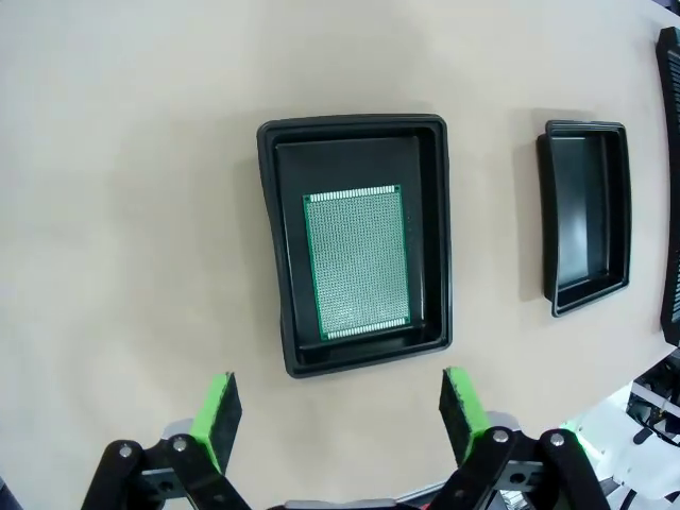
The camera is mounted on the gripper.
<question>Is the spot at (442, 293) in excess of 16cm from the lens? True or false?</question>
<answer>True.</answer>
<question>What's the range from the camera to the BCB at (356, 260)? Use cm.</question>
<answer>Its depth is about 30.6cm.</answer>
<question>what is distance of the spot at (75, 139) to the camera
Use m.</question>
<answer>It's about 0.234m away.</answer>
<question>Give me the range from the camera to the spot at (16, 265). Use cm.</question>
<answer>23.6cm from the camera.</answer>
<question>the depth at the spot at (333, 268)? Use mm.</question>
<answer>That's 303mm.</answer>
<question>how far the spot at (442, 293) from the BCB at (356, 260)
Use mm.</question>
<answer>Straight line: 75mm.</answer>
